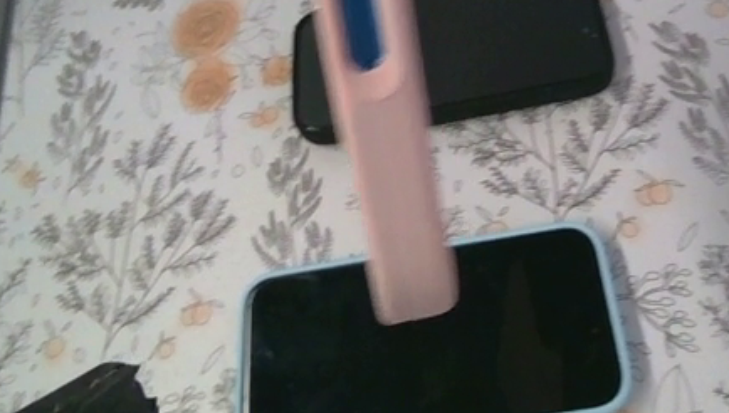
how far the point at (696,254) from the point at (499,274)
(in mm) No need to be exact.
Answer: 79 mm
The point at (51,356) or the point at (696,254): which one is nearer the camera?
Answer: the point at (696,254)
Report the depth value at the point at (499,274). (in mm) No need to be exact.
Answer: 284 mm
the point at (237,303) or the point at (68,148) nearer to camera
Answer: the point at (237,303)
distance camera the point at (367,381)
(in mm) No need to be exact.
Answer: 285 mm
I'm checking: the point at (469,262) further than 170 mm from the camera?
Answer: yep
